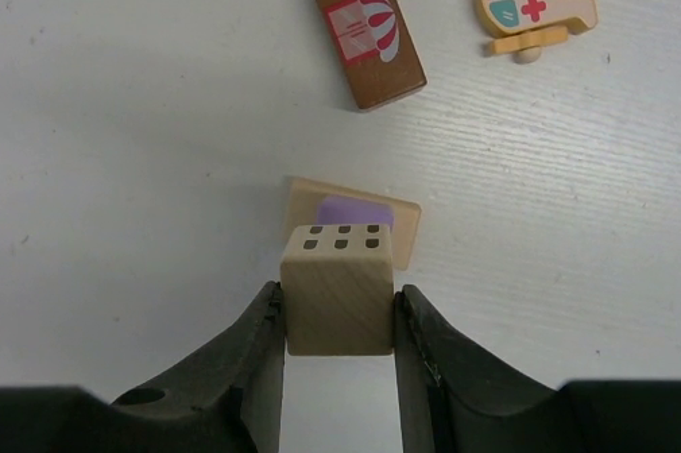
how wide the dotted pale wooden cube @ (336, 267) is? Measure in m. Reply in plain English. Edge to edge, the dotted pale wooden cube @ (336, 267) spans 0.029m.
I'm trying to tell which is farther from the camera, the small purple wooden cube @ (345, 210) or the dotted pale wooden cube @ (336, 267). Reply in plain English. Between the dotted pale wooden cube @ (336, 267) and the small purple wooden cube @ (345, 210), the one that lies farther from the camera is the small purple wooden cube.
